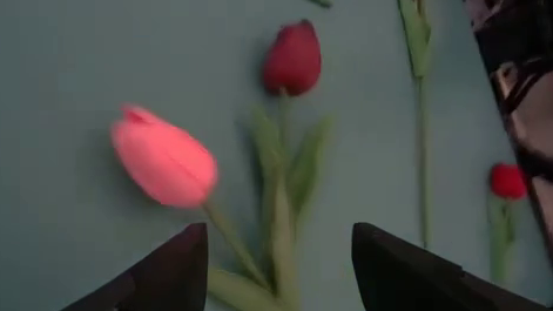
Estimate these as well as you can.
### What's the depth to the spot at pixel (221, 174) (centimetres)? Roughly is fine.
20 centimetres

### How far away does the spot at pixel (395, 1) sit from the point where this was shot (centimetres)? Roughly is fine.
40 centimetres

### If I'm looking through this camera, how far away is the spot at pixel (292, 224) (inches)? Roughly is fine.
9 inches

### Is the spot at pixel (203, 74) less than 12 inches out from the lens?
yes

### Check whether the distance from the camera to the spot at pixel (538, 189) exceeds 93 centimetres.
no

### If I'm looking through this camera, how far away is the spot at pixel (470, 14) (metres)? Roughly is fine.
0.53 metres

